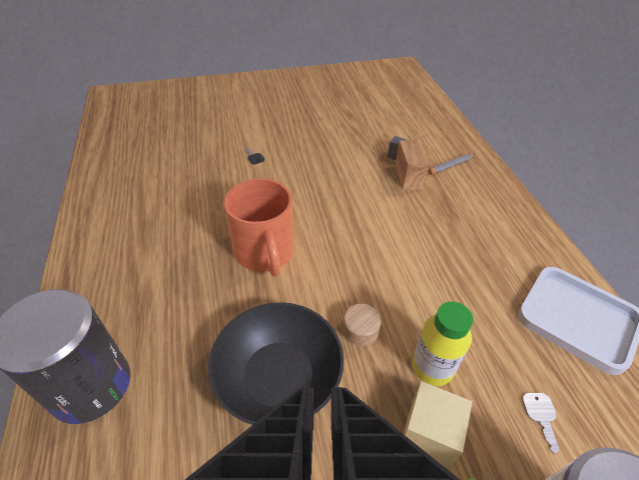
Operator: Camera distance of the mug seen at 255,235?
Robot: About 18.4 inches from the camera.
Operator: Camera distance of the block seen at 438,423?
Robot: About 13.9 inches from the camera.
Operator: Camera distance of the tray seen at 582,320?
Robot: About 18.5 inches from the camera.
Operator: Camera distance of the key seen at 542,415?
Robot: About 15.7 inches from the camera.
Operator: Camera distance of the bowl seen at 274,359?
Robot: About 17.0 inches from the camera.
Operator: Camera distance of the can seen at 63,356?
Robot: About 12.6 inches from the camera.
